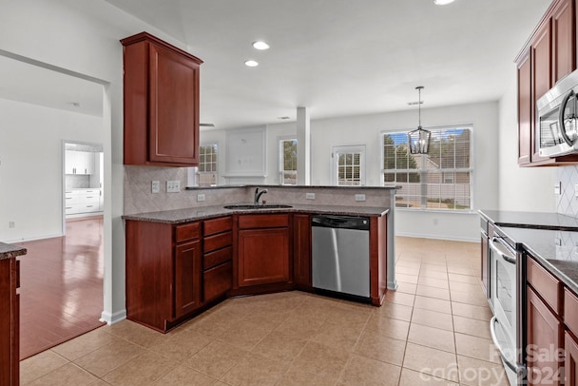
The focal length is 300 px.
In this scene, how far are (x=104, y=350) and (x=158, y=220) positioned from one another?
986 mm

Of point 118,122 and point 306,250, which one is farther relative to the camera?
point 306,250

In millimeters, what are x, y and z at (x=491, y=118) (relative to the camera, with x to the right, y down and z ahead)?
(3856, -1416, 5804)

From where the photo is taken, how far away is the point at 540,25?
2303mm

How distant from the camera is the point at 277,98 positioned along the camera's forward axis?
5.57m

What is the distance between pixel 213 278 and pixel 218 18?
2.41m

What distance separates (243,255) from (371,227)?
4.24 ft

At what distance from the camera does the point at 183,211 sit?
2923 millimetres

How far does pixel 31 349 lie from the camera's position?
208cm

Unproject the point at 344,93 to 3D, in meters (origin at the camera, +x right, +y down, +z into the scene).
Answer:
(0.96, -1.72, 5.24)

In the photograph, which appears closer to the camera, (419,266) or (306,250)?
(306,250)

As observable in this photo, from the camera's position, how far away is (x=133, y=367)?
6.26 ft

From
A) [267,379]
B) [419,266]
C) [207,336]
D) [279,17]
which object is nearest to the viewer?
[267,379]

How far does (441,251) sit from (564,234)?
138 inches

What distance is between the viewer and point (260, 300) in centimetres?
303

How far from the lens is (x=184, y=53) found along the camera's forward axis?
2.78 m

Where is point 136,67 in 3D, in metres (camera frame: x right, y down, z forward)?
(-1.30, -1.07, 2.55)

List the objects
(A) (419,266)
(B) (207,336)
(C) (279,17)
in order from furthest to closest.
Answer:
(A) (419,266) > (C) (279,17) > (B) (207,336)

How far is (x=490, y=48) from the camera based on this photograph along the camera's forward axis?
3521 mm

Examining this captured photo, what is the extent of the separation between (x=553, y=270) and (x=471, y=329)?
161 cm

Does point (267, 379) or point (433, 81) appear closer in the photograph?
point (267, 379)

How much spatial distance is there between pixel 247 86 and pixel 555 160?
401 cm

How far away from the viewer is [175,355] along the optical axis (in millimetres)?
2055
